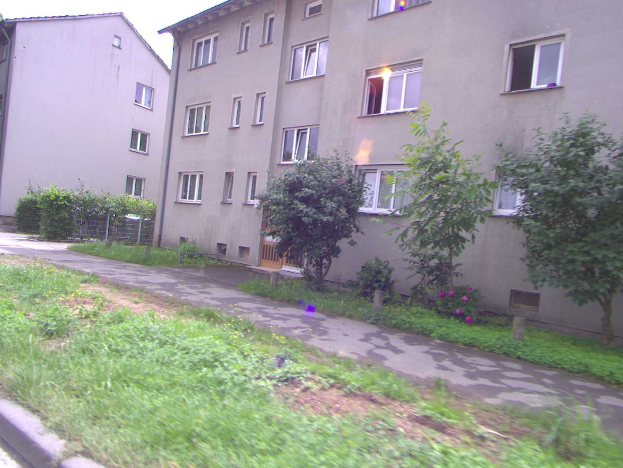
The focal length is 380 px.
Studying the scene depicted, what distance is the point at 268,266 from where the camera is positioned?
12.5 m

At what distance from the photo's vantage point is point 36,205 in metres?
17.7

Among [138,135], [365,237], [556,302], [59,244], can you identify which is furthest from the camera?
[138,135]

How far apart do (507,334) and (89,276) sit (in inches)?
308

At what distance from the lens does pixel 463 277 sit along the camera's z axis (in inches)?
329

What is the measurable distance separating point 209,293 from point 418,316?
13.7 ft

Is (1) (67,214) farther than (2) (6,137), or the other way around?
(2) (6,137)

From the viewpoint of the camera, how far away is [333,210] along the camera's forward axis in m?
7.85

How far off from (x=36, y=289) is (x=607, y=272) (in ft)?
27.9

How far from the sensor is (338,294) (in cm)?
856

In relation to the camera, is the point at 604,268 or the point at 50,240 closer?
the point at 604,268

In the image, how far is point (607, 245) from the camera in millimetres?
5377

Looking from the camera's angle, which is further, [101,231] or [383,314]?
[101,231]

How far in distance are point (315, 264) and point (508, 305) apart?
429cm

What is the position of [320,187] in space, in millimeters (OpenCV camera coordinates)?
(206, -989, 8437)

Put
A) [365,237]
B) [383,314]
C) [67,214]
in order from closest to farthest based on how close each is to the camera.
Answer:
[383,314] < [365,237] < [67,214]

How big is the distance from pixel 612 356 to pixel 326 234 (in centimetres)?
530

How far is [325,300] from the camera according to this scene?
794 cm

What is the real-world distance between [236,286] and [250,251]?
3.77 meters

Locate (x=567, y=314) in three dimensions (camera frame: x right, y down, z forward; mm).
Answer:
(5048, 1532, 7409)

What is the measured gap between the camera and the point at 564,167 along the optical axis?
5.47m

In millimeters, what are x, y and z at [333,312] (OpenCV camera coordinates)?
(413, 1426, 7156)

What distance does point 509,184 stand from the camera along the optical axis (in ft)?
28.2
